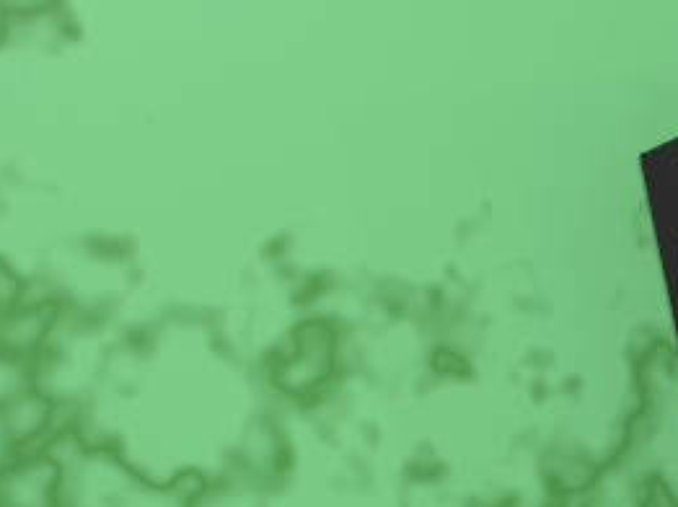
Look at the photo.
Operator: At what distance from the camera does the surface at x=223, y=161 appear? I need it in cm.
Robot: It's roughly 16.1 centimeters from the lens.
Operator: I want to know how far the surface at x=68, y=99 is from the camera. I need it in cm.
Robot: Estimated at 15.6 centimeters.
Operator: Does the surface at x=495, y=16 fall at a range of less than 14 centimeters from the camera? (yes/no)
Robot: no
